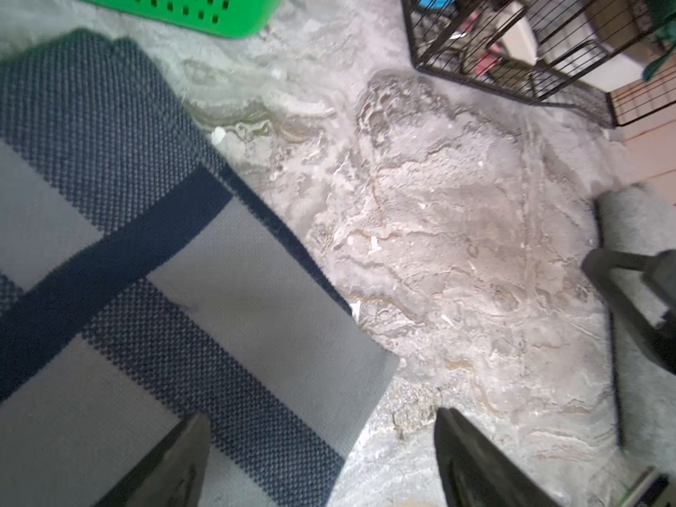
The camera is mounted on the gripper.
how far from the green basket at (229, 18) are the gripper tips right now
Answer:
18.9 cm
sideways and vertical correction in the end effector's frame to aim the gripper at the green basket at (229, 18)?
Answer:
5.1 cm left, then 12.7 cm up
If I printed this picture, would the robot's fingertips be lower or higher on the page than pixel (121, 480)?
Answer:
higher
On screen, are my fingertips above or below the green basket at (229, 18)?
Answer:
below
